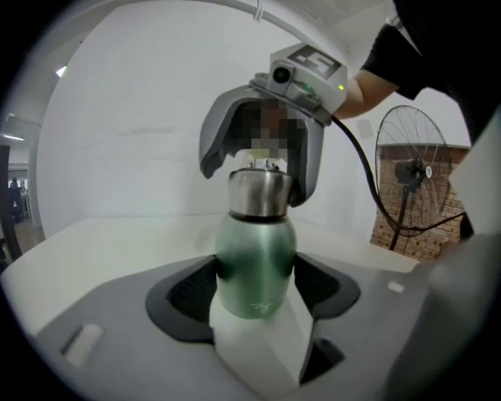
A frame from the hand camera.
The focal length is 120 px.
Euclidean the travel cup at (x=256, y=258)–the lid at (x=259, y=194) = 5 centimetres
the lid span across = 5 centimetres
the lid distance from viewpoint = 9 centimetres
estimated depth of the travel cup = 9 centimetres
